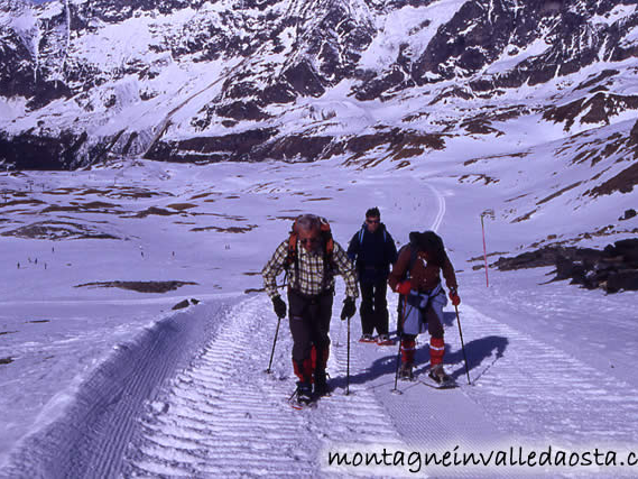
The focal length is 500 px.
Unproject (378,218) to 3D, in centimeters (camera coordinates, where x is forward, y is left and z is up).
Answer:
(770, -92, 33)

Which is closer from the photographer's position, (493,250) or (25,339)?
(25,339)

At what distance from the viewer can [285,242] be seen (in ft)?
16.8

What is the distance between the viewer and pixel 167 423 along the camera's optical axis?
15.2 ft

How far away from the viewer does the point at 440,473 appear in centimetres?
375

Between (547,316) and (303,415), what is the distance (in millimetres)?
6534

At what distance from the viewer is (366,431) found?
447cm

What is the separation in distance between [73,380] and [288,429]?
2342 mm

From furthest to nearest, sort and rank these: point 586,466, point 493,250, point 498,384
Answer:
1. point 493,250
2. point 498,384
3. point 586,466

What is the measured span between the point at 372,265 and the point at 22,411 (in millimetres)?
4984

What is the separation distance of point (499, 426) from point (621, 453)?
0.95 metres

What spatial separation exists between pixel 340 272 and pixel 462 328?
469 centimetres

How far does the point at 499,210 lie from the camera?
150 ft

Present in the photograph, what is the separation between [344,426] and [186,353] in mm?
3418

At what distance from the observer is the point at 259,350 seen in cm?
773

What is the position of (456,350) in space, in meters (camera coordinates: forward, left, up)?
(7.60, -2.10, -1.69)

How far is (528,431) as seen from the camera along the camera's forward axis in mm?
4358

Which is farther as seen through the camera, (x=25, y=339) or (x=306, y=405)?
(x=25, y=339)

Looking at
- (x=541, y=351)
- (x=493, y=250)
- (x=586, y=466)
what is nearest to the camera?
(x=586, y=466)

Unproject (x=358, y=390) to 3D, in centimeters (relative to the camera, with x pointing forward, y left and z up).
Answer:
(567, -45, -173)

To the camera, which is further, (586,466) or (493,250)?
(493,250)

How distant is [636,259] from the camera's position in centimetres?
1125

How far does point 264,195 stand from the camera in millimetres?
77473
